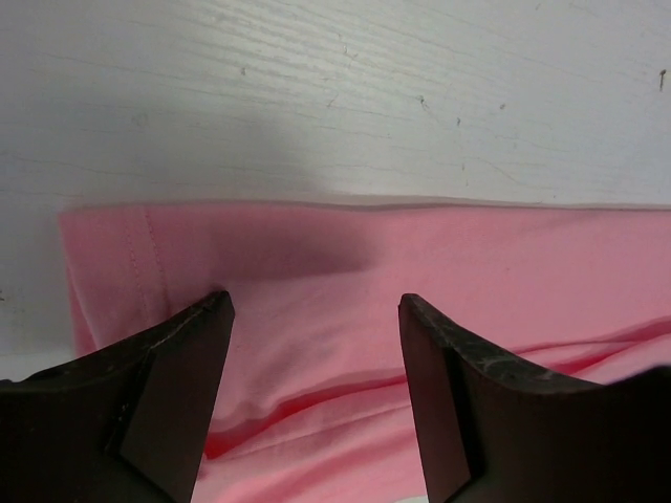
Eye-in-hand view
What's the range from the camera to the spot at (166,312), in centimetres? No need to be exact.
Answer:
14 centimetres.
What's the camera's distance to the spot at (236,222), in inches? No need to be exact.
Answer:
Its depth is about 5 inches.
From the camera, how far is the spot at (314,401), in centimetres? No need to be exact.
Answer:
Estimated at 20 centimetres.
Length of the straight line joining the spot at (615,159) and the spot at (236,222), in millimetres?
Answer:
The distance is about 182 millimetres.
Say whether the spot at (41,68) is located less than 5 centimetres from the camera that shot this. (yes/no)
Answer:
No.
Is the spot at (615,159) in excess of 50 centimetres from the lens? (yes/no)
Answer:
No.
